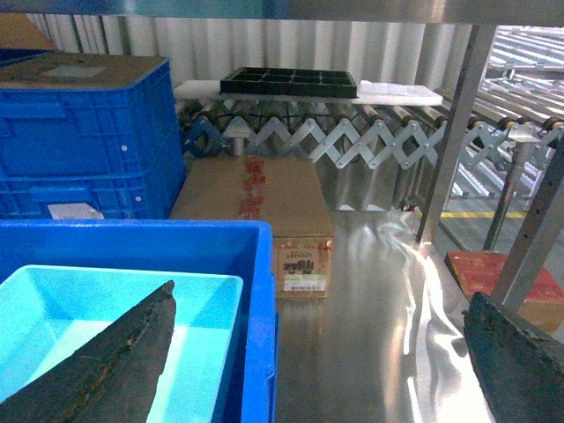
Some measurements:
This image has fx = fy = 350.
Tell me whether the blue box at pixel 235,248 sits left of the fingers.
Yes

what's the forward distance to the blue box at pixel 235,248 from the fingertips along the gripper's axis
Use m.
About 0.336 m along the axis.

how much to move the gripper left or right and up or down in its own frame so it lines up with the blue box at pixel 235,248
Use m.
It's 0.086 m to the left and 0.219 m down.

